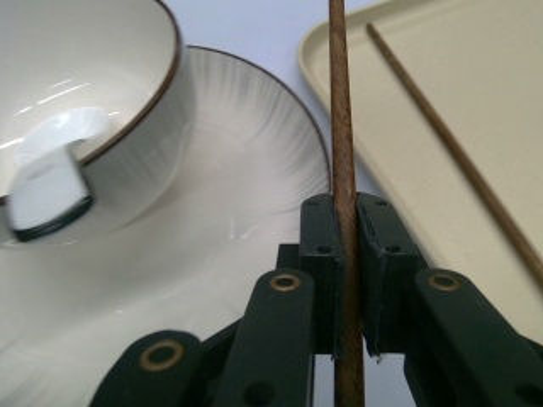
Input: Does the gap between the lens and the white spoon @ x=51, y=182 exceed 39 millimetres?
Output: Yes
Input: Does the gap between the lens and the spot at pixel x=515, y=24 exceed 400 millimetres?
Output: No
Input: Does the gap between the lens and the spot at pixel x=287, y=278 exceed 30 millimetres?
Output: Yes
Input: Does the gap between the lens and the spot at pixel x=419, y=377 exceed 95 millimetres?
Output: No
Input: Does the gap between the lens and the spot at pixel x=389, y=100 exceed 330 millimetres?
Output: No
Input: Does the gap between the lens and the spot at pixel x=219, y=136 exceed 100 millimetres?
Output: Yes
